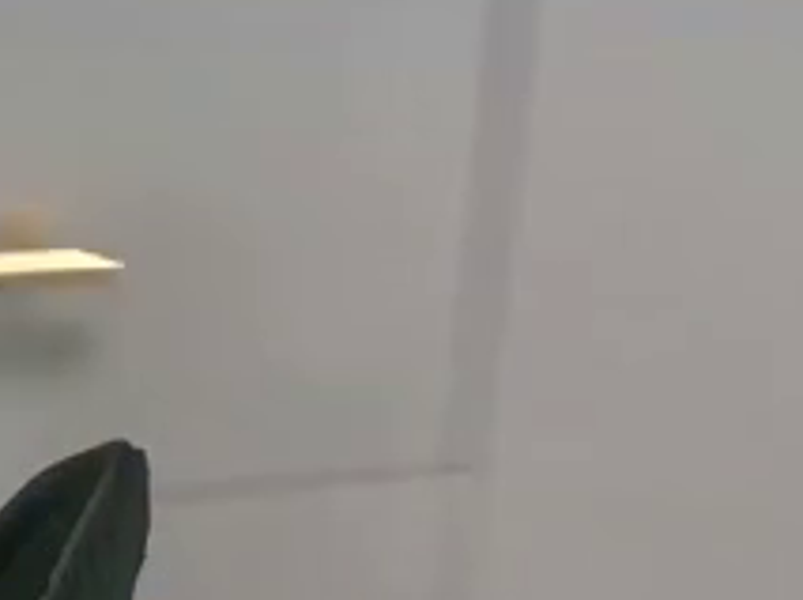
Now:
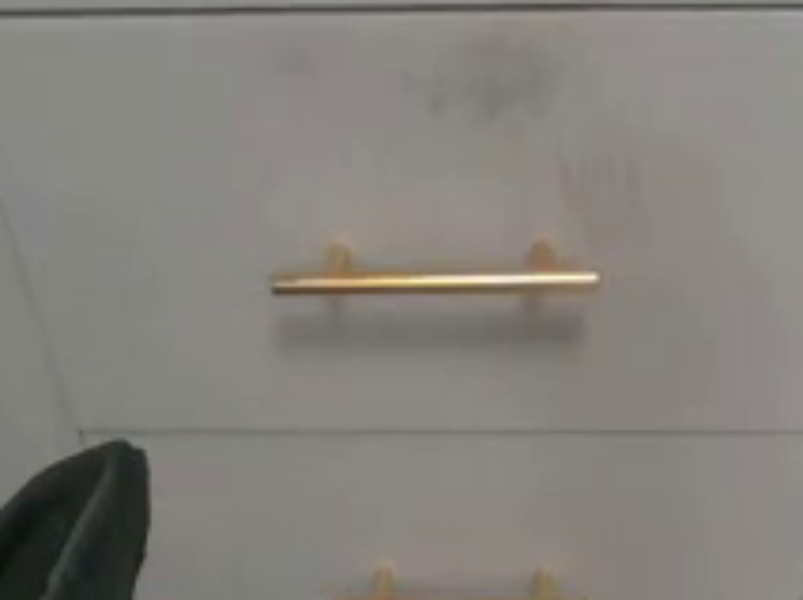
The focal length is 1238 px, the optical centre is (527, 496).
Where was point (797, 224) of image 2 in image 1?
out of view
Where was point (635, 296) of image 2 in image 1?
out of view
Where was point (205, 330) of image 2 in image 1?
out of view
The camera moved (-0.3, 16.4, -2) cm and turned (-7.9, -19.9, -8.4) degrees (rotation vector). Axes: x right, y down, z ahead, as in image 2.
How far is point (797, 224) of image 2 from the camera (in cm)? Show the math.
Match in image 1: out of view, so can't triangulate
Estimated depth ≈ 63.1 cm
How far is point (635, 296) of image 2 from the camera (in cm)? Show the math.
Match in image 1: out of view, so can't triangulate
Estimated depth ≈ 66.0 cm
